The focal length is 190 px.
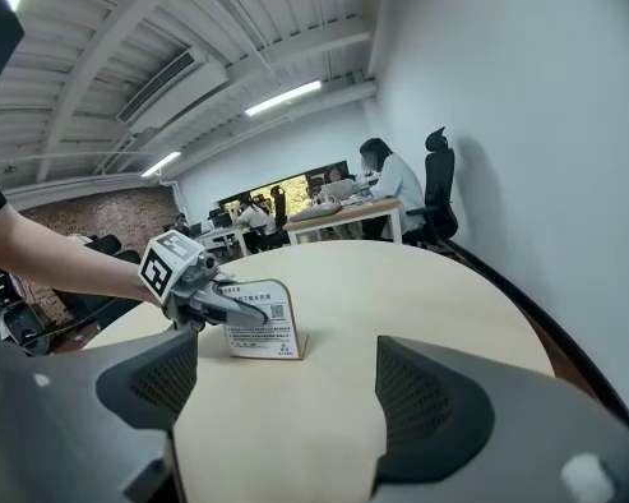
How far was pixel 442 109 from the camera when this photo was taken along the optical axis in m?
1.31

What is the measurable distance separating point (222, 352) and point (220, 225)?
2.75m

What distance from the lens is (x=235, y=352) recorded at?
0.26 meters

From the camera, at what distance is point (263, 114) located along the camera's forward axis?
3.08 metres

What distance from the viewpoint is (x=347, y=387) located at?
19.5 centimetres

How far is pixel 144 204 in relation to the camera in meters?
3.54

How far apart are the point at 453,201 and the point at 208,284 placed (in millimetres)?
2156

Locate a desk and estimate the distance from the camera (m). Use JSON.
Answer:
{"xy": [338, 216], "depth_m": 1.238}

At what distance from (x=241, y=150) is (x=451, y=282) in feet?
15.15

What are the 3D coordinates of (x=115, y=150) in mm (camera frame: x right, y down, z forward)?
(-3102, -1623, 1862)

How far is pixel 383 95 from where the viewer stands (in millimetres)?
2481

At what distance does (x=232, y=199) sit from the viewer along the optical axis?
437.9 cm

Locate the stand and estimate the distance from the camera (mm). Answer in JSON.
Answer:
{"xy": [278, 341], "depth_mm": 246}

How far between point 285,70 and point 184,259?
11.374ft

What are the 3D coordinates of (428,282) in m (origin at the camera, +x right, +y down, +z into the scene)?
(0.213, 0.059, 0.343)

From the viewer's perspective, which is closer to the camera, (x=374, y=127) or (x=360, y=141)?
(x=374, y=127)

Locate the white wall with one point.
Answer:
(536, 111)

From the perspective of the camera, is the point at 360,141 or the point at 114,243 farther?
the point at 360,141

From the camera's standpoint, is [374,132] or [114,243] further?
[374,132]

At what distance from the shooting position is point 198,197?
4417mm

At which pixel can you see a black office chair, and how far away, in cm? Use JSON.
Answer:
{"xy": [436, 188], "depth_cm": 144.0}
